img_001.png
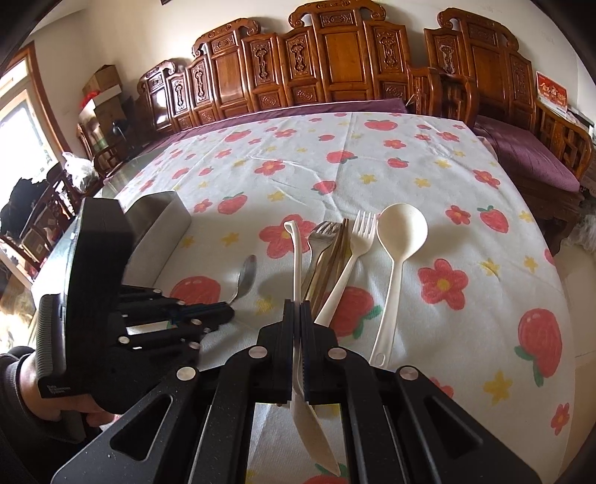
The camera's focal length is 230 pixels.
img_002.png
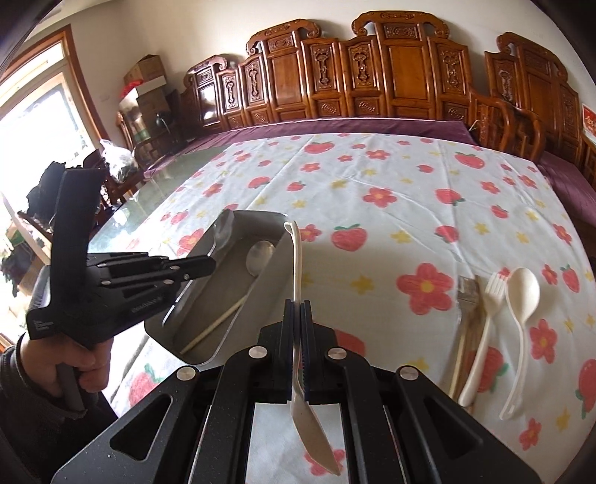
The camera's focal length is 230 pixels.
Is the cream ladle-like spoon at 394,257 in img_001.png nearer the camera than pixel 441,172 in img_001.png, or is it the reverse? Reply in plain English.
The cream ladle-like spoon at 394,257 in img_001.png, by the look of it.

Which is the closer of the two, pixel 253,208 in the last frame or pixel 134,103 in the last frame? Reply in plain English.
Looks like pixel 253,208 in the last frame.

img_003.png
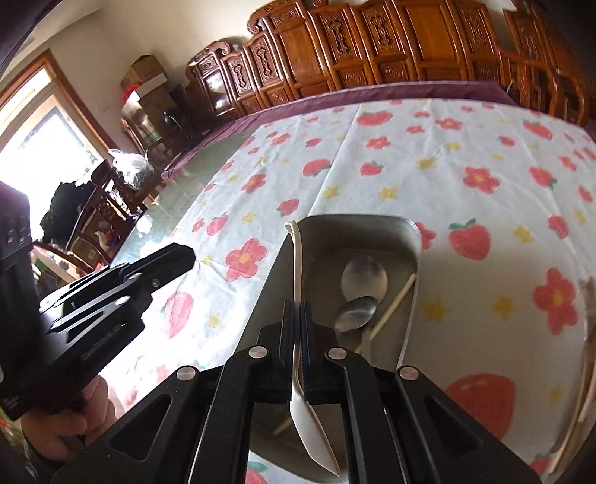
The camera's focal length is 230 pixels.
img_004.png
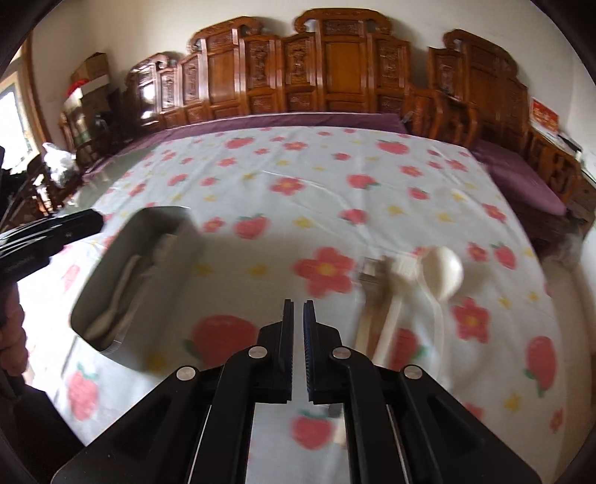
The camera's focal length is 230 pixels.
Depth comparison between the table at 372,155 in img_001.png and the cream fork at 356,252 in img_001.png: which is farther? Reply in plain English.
My answer is the table.

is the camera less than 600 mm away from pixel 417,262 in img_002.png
Yes.

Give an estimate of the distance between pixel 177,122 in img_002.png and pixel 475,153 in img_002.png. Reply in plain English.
Close to 2047 mm.

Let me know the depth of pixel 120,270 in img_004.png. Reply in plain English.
Maybe 260 mm.

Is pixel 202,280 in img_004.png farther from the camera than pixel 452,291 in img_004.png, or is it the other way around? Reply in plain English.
The more distant is pixel 202,280 in img_004.png.

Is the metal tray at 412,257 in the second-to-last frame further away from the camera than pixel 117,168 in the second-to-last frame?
No.

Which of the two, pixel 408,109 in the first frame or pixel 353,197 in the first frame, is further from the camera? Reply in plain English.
It's pixel 408,109 in the first frame.

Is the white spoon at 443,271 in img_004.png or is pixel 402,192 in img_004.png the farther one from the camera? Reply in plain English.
Farther: pixel 402,192 in img_004.png

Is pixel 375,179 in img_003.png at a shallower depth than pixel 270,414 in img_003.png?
No.

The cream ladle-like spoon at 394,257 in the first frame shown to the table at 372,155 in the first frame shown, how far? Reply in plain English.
Around 222 mm.

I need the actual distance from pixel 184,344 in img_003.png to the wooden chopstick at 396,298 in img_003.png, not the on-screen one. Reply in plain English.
Best guess: 261 mm.

